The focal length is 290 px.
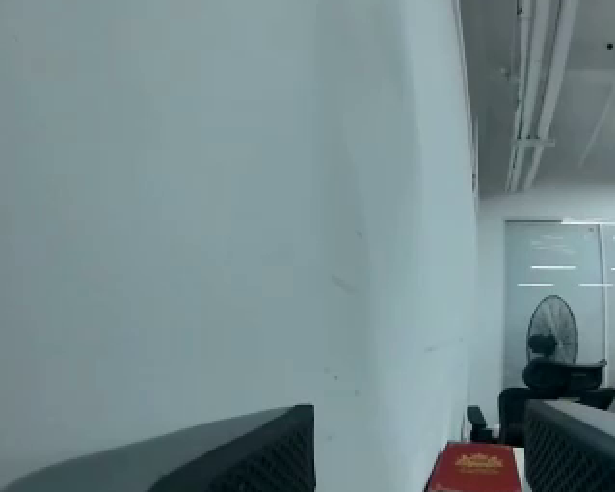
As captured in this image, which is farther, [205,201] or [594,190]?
[594,190]

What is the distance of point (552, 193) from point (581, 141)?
2.624ft

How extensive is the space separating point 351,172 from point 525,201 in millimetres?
3178

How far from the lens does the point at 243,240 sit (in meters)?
0.125

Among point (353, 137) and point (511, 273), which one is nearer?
point (353, 137)

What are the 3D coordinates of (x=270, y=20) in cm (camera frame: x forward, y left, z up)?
(13.0, 2.5, 10.9)

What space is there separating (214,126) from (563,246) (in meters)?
3.224

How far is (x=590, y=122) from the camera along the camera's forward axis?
6.510 feet

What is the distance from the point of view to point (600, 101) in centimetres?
171.5

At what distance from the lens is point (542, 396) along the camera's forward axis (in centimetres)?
75.0

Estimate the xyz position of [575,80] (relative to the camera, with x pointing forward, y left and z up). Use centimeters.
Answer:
(171.0, -228.3, 165.9)

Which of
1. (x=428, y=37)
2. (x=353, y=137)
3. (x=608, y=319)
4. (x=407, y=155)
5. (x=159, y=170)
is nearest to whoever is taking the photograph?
(x=159, y=170)

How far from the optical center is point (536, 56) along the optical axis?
1155 millimetres

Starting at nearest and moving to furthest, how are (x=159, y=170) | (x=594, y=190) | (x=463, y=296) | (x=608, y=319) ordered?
(x=159, y=170) → (x=463, y=296) → (x=608, y=319) → (x=594, y=190)

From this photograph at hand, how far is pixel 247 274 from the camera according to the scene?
127 mm

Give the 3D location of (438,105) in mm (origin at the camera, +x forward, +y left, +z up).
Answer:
(525, -248, 298)

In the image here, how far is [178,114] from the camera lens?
0.098 meters

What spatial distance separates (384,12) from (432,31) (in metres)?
0.328

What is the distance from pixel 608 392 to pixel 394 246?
48.32 inches

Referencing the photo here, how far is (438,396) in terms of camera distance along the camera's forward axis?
1.755 feet

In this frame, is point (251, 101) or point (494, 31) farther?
point (494, 31)

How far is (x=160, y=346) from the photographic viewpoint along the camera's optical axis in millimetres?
92

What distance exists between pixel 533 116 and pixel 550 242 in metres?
1.362
